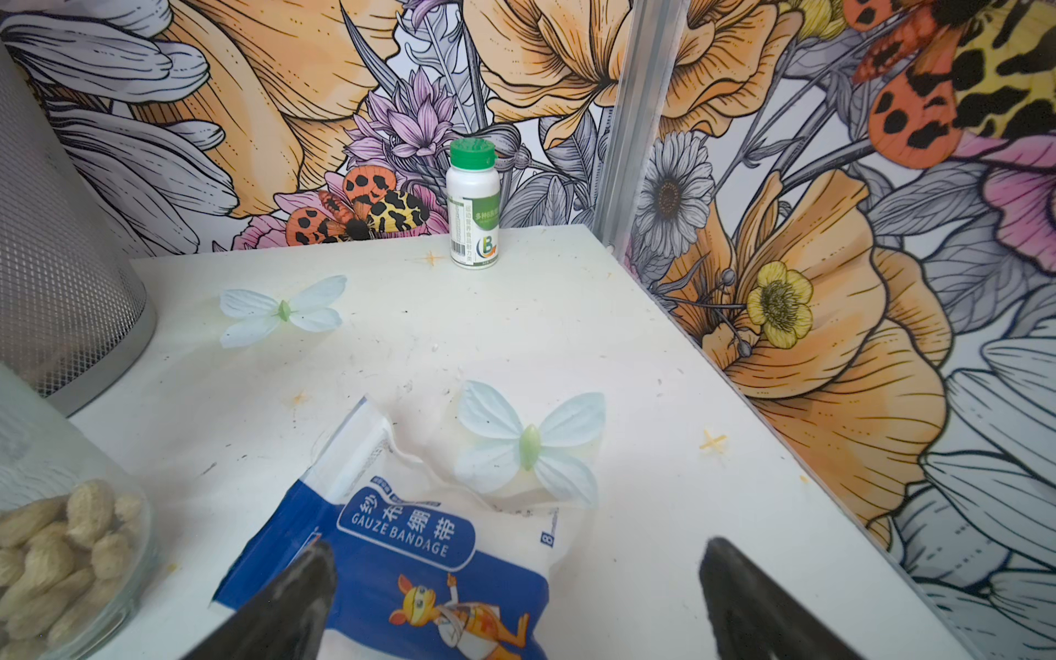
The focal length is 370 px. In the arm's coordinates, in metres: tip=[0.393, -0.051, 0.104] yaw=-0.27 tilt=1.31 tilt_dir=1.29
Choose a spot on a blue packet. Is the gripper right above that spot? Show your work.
Blue packet: at (445, 565)
Spot straight below the gripper: (513, 628)
Offset right in the image ≈ -0.028 m
Offset up in the image ≈ 0.019 m
Image right, in the arm's axes = (cos(yaw), sin(yaw)) = (cos(-0.27), sin(-0.27)) = (0.964, -0.267)
Image up, in the arm's axes = (-sin(yaw), cos(yaw)) = (0.267, 0.964)
Move = offset right * image right + offset up * image up = -0.028 * (0.964, -0.267) + 0.019 * (0.267, 0.964) = (-0.022, 0.026) m
Goal = tip + move = (0.393, -0.051) + (-0.022, 0.026) = (0.371, -0.025) m
Length of the move = sqrt((-0.022)^2 + 0.026^2) = 0.034 m
Lined up (within 0.02 m)? 0.034 >= 0.02, so no
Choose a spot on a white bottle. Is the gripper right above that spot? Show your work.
White bottle: at (471, 175)
Spot straight below the gripper: (513, 628)
Offset right in the image ≈ -0.045 m
Offset up in the image ≈ 0.303 m
Image right, in the arm's axes = (cos(yaw), sin(yaw)) = (cos(-0.27), sin(-0.27)) = (0.964, -0.267)
Image up, in the arm's axes = (-sin(yaw), cos(yaw)) = (0.267, 0.964)
Move = offset right * image right + offset up * image up = -0.045 * (0.964, -0.267) + 0.303 * (0.267, 0.964) = (0.038, 0.304) m
Goal = tip + move = (0.393, -0.051) + (0.038, 0.304) = (0.431, 0.253) m
Length of the move = sqrt(0.038^2 + 0.304^2) = 0.306 m
Lined up (within 0.02 m)? 0.306 >= 0.02, so no
